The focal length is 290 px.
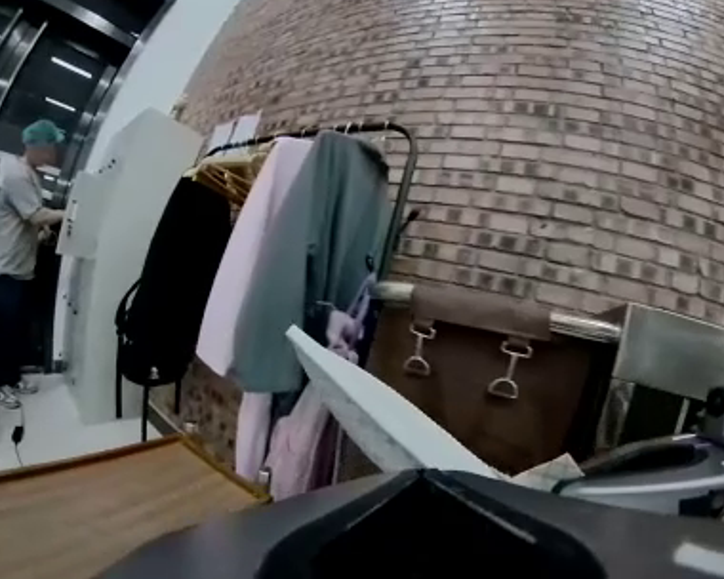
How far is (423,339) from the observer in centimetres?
32.4

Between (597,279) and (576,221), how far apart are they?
0.176 m

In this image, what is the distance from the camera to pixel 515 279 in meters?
0.737

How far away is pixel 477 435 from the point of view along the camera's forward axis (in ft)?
0.937

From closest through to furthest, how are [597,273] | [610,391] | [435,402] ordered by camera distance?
[610,391], [435,402], [597,273]

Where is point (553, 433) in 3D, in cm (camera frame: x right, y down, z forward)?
(20.3, 15.2, 24.0)

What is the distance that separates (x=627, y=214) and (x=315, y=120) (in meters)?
1.262

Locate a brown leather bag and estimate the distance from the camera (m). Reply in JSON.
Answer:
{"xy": [479, 378], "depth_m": 0.289}

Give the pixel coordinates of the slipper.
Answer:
(376, 416)

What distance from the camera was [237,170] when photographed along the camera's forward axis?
98.2 cm

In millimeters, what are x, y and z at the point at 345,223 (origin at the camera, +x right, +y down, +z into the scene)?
(-38, -149, 660)

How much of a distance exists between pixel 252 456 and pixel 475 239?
85.1cm

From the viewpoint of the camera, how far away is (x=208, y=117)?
182.9 centimetres

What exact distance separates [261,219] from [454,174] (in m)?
0.622

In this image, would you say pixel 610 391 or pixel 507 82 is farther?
pixel 507 82

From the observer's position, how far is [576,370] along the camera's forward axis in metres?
0.239

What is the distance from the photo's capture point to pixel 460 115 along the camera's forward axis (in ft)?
2.985

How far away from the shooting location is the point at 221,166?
2.783 feet

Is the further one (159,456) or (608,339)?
(159,456)
